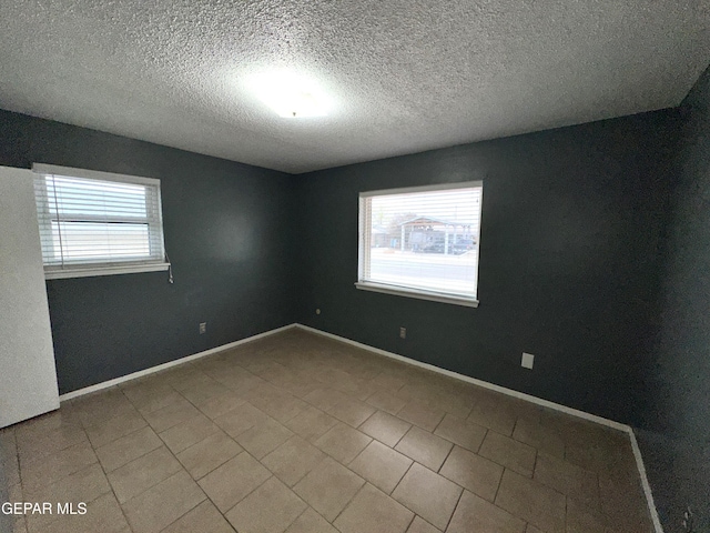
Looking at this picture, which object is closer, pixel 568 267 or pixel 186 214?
pixel 568 267

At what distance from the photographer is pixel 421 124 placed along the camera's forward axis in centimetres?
228

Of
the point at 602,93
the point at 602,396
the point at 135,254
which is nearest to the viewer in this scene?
the point at 602,93

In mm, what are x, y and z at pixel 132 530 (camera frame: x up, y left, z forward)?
(-1331, 1124, 1363)

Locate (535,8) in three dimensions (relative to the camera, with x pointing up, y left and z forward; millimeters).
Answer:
(1032, -721, 1079)

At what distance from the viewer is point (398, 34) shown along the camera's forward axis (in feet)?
4.09

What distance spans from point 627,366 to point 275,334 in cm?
391

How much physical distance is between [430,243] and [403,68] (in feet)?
6.12

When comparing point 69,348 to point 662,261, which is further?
point 69,348

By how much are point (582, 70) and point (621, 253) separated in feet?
4.57

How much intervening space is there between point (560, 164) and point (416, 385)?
239 centimetres

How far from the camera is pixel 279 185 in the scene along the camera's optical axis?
408 centimetres

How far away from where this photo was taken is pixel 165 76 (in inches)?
63.0

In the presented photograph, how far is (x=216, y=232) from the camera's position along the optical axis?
3422 millimetres

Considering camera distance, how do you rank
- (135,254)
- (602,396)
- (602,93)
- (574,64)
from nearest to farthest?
(574,64)
(602,93)
(602,396)
(135,254)

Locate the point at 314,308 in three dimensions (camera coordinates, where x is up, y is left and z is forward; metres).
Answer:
(-0.65, 0.64, 4.23)

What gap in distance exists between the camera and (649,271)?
1985 mm

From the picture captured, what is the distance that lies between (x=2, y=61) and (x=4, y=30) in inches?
15.4

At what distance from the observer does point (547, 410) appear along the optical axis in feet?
7.77

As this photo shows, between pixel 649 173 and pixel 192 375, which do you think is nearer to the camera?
pixel 649 173

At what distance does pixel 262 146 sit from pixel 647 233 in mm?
3430

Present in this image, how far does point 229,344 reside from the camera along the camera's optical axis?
3.63m

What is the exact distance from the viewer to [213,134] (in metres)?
2.57
